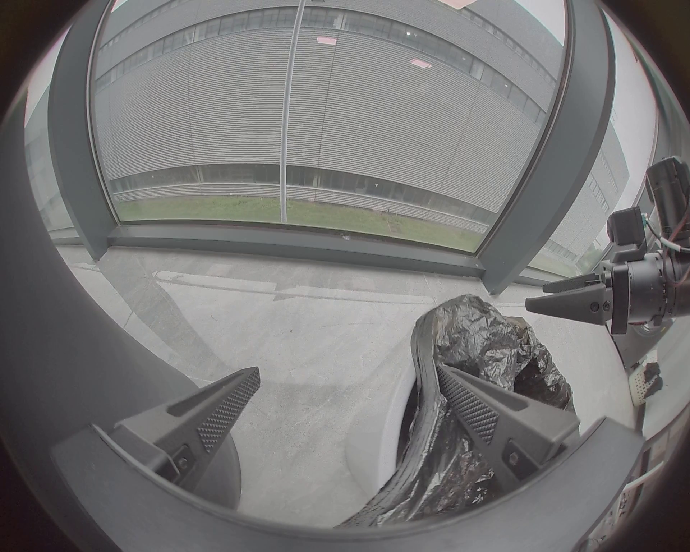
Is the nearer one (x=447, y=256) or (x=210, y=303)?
(x=210, y=303)

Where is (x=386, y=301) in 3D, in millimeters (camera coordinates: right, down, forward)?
(104, 63, 461)

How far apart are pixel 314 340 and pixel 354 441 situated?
0.199 m

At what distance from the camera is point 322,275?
0.484m

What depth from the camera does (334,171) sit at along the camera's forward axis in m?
0.422

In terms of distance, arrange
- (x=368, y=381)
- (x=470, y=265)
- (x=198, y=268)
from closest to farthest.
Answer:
(x=368, y=381)
(x=198, y=268)
(x=470, y=265)

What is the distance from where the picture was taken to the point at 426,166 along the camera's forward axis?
414mm

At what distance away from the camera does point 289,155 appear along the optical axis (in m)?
0.385

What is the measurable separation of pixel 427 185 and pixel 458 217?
16.4 centimetres

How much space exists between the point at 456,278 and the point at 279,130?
66.9 centimetres

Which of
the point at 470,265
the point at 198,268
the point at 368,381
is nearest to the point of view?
the point at 368,381

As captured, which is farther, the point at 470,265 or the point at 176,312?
the point at 470,265

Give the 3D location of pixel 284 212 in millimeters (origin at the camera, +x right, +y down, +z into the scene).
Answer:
(-168, -178, 492)

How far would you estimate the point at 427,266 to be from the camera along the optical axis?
552 millimetres

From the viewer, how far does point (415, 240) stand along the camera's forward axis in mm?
584

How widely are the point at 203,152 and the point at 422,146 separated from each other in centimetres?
54.5

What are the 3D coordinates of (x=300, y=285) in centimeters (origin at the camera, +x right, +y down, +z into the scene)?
(-10.9, 2.1, 45.1)

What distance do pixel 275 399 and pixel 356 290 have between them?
0.993ft

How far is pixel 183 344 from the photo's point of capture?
0.290m

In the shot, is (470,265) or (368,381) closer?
(368,381)

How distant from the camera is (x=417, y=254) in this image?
0.553 meters

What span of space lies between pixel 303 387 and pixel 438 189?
57.6 centimetres

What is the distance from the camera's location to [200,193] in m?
0.420
